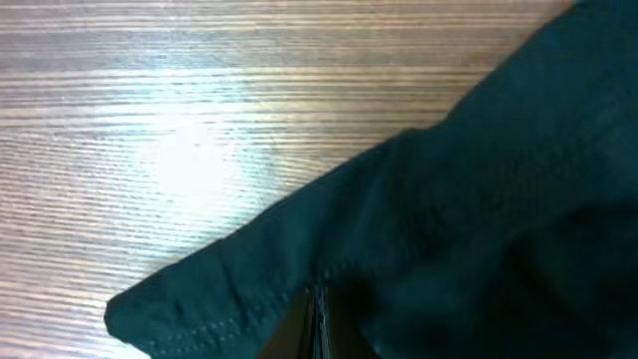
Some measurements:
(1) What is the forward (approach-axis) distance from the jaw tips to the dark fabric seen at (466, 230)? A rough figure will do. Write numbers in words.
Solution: two centimetres
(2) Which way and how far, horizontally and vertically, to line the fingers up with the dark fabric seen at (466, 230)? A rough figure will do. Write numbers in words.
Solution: right five centimetres, up one centimetre
